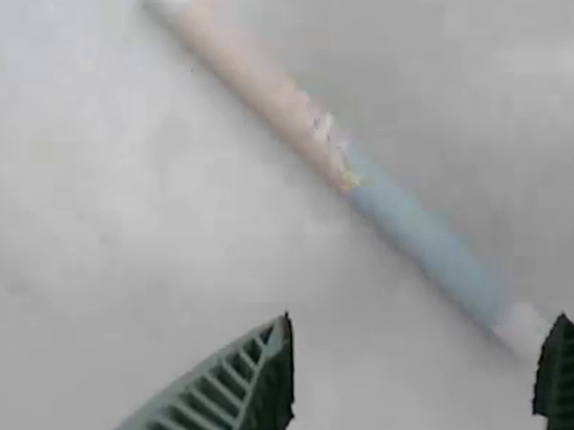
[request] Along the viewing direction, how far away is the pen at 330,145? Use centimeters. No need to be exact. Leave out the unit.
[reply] 18
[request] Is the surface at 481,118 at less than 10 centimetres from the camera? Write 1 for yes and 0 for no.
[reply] 0
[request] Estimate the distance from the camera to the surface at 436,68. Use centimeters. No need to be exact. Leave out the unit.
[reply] 18
